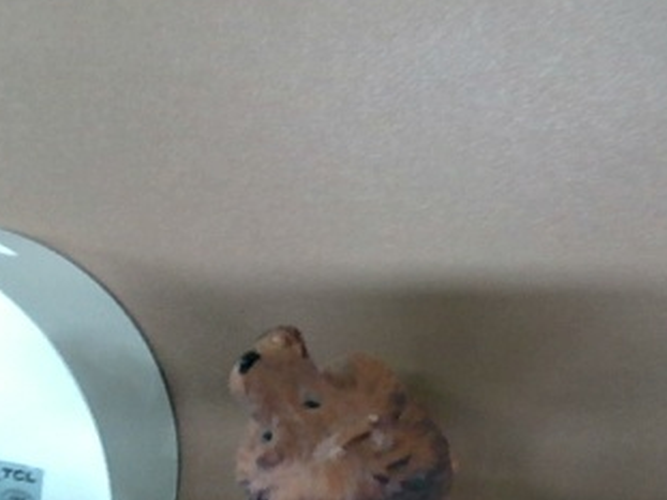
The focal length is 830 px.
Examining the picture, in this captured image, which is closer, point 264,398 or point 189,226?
point 264,398

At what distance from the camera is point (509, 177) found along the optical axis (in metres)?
0.190

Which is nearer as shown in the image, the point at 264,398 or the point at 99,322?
the point at 264,398

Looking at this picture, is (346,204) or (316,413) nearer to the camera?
(316,413)

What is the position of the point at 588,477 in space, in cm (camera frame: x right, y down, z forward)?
(6.1, 5.4, 19.2)

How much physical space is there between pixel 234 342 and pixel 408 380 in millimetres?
44

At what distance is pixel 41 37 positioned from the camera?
0.210 meters

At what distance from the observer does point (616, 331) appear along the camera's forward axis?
18.8 centimetres

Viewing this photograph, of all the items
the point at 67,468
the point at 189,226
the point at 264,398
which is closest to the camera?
the point at 264,398

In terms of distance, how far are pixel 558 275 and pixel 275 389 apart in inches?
3.35

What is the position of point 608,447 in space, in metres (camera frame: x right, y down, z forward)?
(0.065, 0.047, 0.190)

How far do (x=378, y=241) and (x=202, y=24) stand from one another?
0.066 m

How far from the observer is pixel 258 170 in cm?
20.2

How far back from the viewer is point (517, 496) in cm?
19.6

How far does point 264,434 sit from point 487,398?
3.13 inches

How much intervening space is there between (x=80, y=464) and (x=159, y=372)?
3.4 cm

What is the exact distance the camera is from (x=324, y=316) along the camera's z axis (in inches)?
7.96

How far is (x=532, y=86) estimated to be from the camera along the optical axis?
188 mm

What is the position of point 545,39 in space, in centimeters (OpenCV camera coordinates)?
(4.9, -4.8, 18.6)

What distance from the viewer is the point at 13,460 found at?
7.45 inches

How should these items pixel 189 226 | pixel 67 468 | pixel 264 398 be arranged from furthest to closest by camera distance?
pixel 189 226, pixel 67 468, pixel 264 398

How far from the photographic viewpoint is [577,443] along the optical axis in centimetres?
19.2

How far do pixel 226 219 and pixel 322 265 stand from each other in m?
0.026
